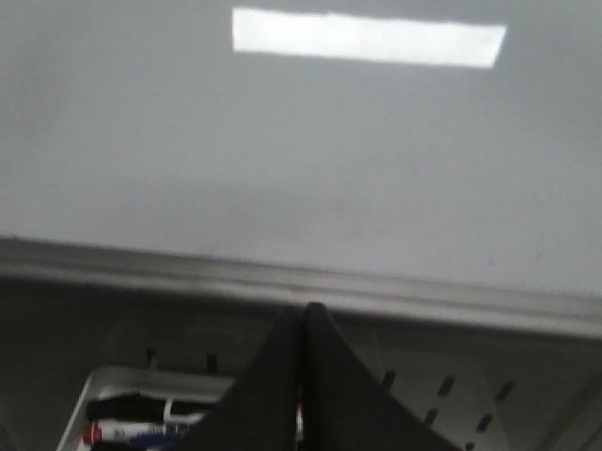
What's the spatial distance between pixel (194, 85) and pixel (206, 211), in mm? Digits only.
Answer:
60
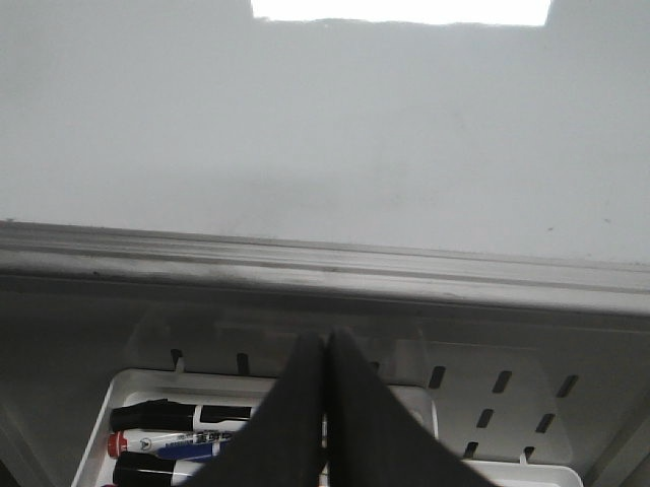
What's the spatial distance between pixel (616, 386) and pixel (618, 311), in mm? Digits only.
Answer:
145
